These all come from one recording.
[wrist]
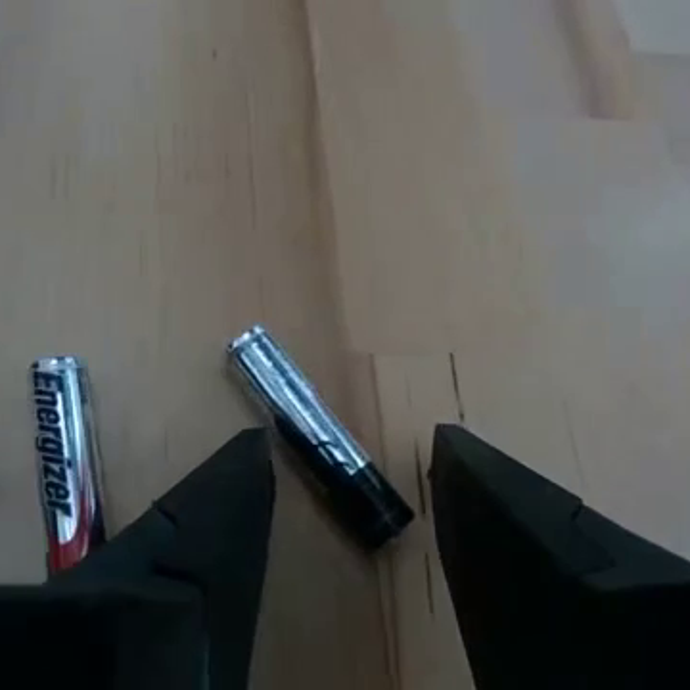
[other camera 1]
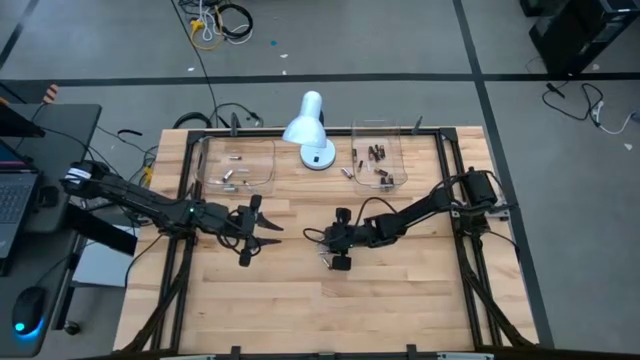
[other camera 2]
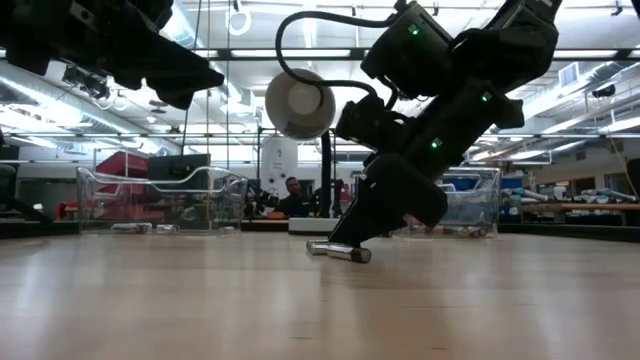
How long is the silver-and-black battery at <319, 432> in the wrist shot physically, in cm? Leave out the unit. 4.2
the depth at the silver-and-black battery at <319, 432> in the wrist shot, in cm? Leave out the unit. 10.3
